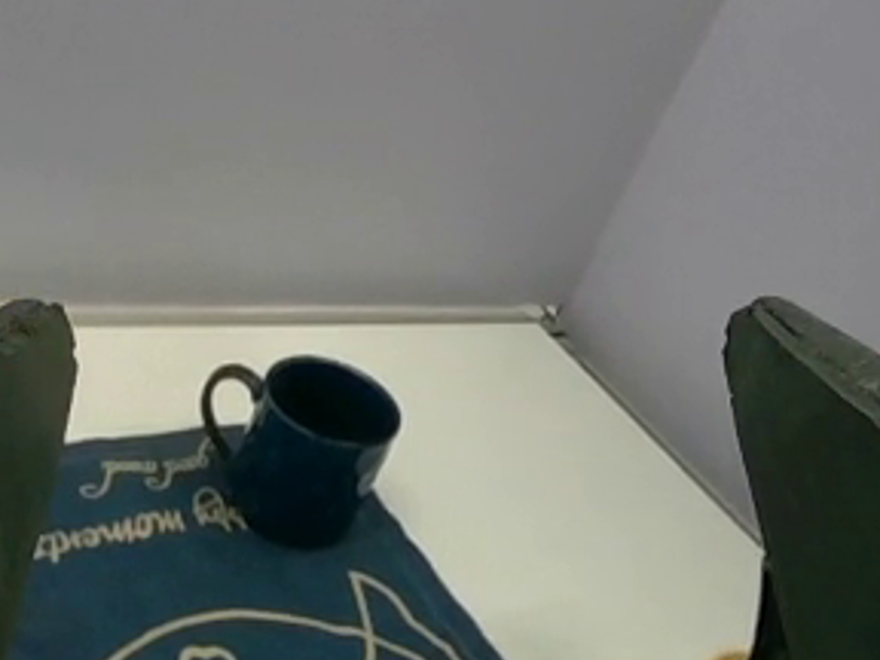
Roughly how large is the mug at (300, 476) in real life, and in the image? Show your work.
Physical span ≈ 11.4 cm
Endpoints: (300, 359), (300, 545)
Apparent span = 545 - 359 = 186 px
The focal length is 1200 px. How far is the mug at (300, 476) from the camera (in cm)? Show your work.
Depth = focal length × physical span / apparent span = 1200 × 11.4 / 186 = 73.5 cm
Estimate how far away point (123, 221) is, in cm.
86.0
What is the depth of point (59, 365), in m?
0.148
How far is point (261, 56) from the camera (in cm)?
84.5
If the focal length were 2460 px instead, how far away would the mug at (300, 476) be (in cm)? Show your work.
Depth = focal length × physical span / apparent span = 2460 × 11.4 / 186 = 150.8 cm
